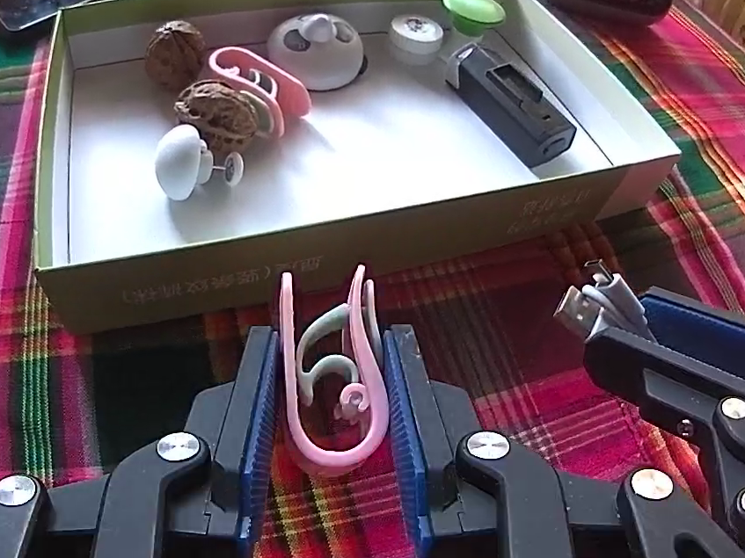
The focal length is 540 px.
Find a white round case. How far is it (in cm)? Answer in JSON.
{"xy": [417, 38], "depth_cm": 24.7}
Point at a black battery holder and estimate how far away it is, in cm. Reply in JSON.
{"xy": [515, 105], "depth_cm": 22.2}
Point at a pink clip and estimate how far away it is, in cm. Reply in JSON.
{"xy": [331, 443], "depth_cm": 11.3}
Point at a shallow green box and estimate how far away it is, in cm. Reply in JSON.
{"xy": [327, 275], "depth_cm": 16.7}
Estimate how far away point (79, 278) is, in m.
0.131
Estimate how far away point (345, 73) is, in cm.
23.9
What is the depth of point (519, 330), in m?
0.172
